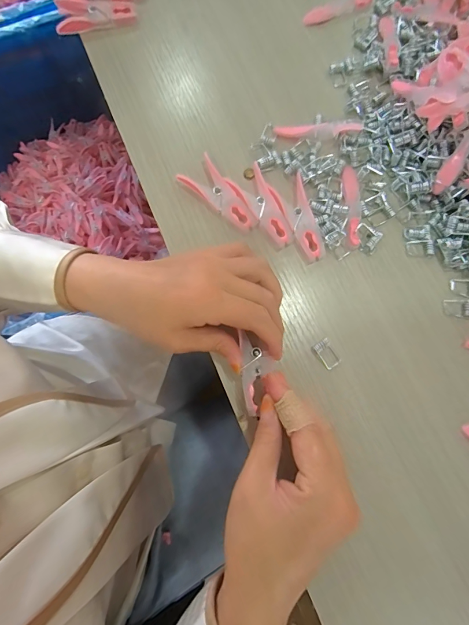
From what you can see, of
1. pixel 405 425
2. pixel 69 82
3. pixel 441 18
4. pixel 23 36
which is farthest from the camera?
pixel 69 82

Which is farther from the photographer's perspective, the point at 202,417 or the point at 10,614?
the point at 202,417

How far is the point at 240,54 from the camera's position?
401mm

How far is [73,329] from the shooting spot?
1.507 ft

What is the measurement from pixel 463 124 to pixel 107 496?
0.402 meters

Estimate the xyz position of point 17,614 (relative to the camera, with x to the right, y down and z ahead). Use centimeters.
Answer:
(-10.5, 14.5, 17.8)

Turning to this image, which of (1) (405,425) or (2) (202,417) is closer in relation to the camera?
(1) (405,425)

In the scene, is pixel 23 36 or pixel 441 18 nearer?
pixel 441 18

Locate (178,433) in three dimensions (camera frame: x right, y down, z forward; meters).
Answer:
(-0.072, 0.155, 0.464)

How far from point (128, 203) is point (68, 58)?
402 mm

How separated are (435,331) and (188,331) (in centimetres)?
20.5

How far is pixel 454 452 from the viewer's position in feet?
0.916

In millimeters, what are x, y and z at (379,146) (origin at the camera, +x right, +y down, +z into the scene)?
(134, -154, 317)

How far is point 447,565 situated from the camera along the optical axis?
0.265m

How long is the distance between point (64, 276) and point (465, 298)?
323 millimetres

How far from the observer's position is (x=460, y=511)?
0.272m

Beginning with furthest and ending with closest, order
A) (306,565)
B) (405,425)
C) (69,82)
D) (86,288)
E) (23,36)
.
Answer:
(69,82), (23,36), (405,425), (86,288), (306,565)

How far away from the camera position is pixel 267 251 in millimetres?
300

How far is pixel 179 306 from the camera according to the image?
23.7 centimetres

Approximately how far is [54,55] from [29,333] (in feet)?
2.434

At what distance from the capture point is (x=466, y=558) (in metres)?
0.268

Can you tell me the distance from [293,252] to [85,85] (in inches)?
35.94

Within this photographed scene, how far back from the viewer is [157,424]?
428 mm
